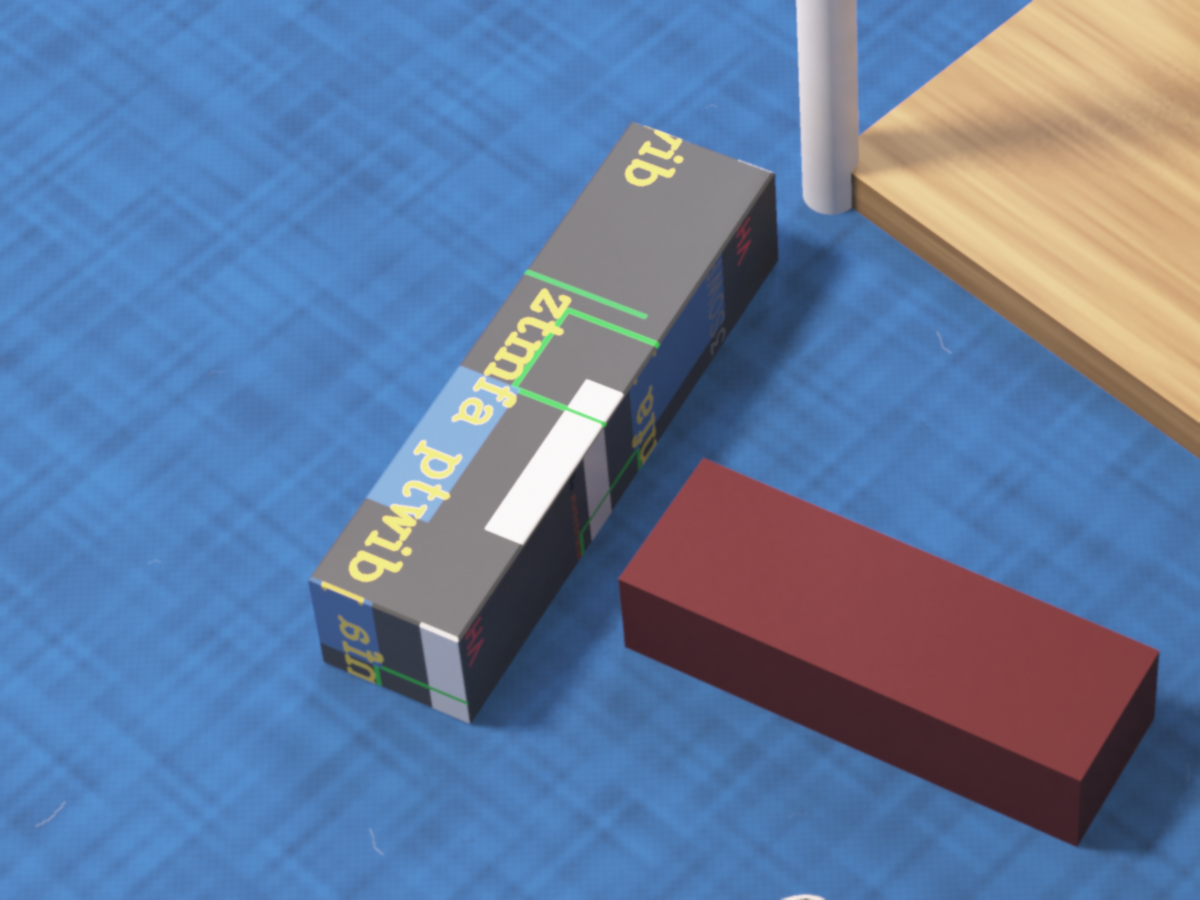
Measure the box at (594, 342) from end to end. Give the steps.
Real span ≈ 18.0 cm
Edge pixels: (370, 680), (720, 154)
Span in pixels = √((720 - 370)² + (680 - 154)²) = 632 px
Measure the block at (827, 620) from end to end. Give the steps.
Real span ≈ 13.7 cm
Edge pixels: (645, 540), (1131, 754)
Span in pixels = √((1131 - 645)² + (754 - 540)²) = 531 px
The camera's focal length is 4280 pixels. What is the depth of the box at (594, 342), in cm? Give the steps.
Depth = focal length × real span / span in pixels = 4280 × 18.0 / 632 = 121.9 cm
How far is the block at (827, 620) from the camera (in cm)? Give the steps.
Depth = focal length × real span / span in pixels = 4280 × 13.7 / 531 = 110.4 cm
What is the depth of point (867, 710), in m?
1.087
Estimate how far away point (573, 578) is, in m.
1.143
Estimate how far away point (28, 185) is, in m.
1.242
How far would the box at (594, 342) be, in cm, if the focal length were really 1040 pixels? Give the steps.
Depth = focal length × real span / span in pixels = 1040 × 18.0 / 632 = 29.6 cm
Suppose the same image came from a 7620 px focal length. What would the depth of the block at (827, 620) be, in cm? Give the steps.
Depth = focal length × real span / span in pixels = 7620 × 13.7 / 531 = 196.6 cm
